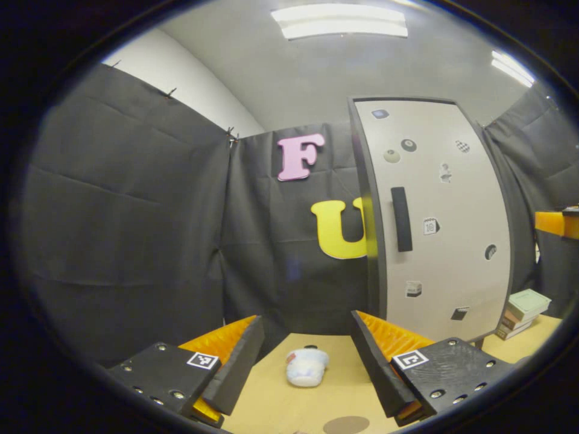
Prompt: Estimate how far from the lens the spot at (271, 105) is. [centimeters] Round it.
Response: 233

Prompt: Could you estimate how far the spot at (228, 267) is from the camera? [centimeters] Round it.
Response: 102

Prompt: Less than 50 cm from the camera: is that where the spot at (338, 247) is? Return a boolean.
Response: false

Prompt: How far back from the lens is the spot at (202, 204)? [centimeters] Round it.
Response: 100

Prompt: I want the depth gap: how far behind the spot at (392, 273) is the spot at (206, 224)? [centimeters] Round it.
Response: 63

Prompt: how far apart the spot at (392, 273) and the spot at (338, 247)
[centimeters] Round it.
Response: 53

Prompt: How far away from the viewer does the spot at (180, 225) sit? [centimeters] Round it.
Response: 83

Prompt: What is the direct line distance between the spot at (228, 267) and the spot at (271, 105)? [centimeters] Round it.
Response: 250

